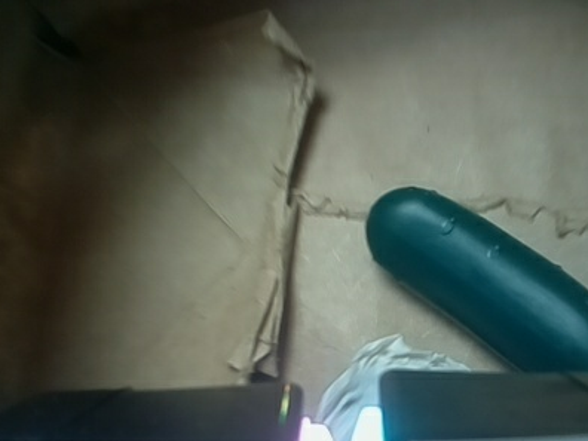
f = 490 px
Question: From the viewpoint of this shot, is point <557, 236> under 7.9 cm away?
(A) Yes
(B) No
Answer: (B)

Question: Let me know how far beyond point <438, 164> point <159, 150> sits along the viewing direction.
(A) 2.3 cm
(B) 1.2 cm
Answer: (A)

Question: Measure the straight-line distance from point <318, 306> to point <131, 288>.
(A) 6.0 cm
(B) 4.3 cm
Answer: (A)

Question: Distance of point <318, 306> from the lens?
(A) 27.2 cm
(B) 13.7 cm
(C) 6.9 cm
Answer: (B)

